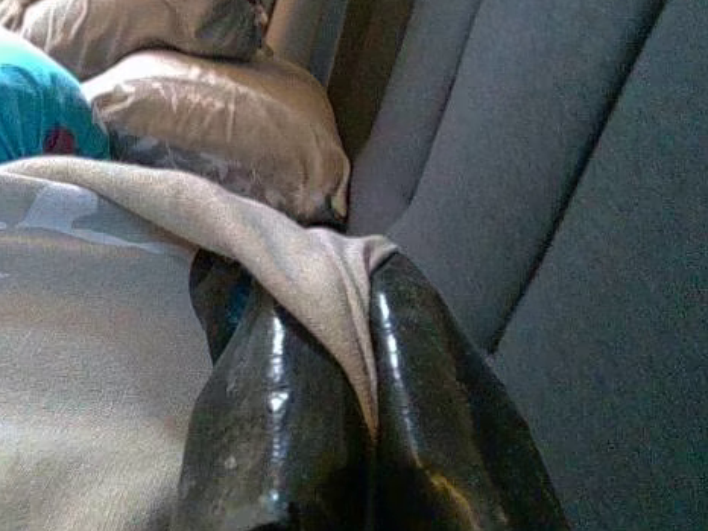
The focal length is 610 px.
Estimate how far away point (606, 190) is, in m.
0.310
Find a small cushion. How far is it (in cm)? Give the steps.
Location: (249, 125)
Endpoints: (101, 76), (347, 159)
Span in the image = √((347 - 101)² + (159 - 76)²) = 260 px
True span ≈ 34.8 cm
Distance from the camera = focal length × true span / span in the image = 610 × 34.8 / 260 = 81.6 cm
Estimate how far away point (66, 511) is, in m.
0.077
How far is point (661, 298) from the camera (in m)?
0.253
